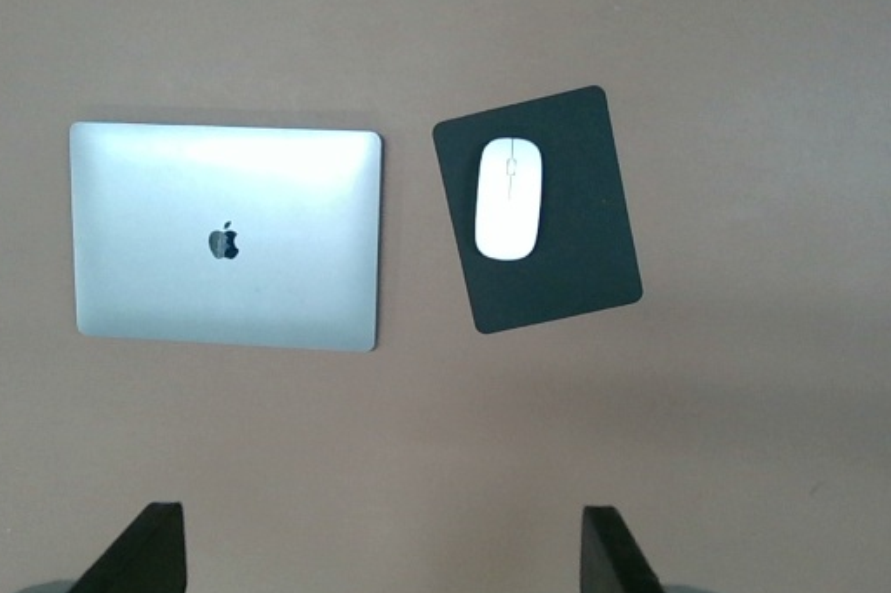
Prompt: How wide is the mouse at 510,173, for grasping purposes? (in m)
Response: 0.058 meters

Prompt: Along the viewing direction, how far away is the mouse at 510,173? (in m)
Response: 0.620 meters

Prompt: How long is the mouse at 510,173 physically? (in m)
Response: 0.113 meters

